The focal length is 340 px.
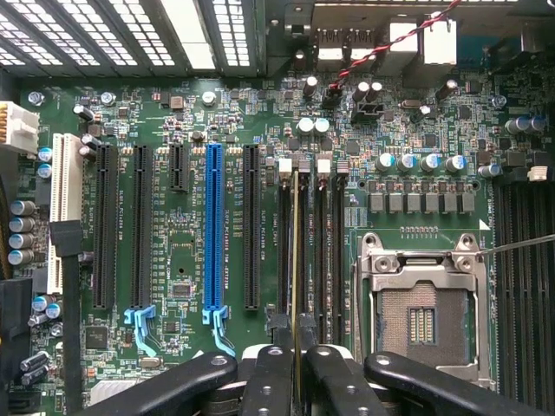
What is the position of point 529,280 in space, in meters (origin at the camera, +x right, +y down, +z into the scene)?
(0.144, 0.039, 0.192)

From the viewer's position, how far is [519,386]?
0.189m

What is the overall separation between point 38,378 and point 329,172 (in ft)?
0.632

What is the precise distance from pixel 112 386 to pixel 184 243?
0.280 ft

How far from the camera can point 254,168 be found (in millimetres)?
187

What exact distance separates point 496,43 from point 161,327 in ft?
0.820

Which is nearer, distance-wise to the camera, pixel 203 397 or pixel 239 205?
pixel 203 397

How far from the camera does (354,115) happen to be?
19.2 centimetres

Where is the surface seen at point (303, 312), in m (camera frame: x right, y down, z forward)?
(0.015, 0.056, 0.189)

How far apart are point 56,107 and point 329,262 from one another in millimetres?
182

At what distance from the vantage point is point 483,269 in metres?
0.192

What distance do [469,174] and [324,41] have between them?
0.370ft

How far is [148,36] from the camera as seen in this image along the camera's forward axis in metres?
0.159

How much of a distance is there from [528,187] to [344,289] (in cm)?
11.9

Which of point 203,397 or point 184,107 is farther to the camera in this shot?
point 184,107

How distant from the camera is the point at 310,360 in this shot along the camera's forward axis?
0.347 feet

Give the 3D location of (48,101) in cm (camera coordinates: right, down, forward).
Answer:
(-13.3, -6.5, 19.7)

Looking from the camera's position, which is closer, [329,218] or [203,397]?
[203,397]

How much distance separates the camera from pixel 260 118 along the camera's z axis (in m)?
0.198

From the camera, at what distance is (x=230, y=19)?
0.479 feet

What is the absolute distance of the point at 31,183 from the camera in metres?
0.194
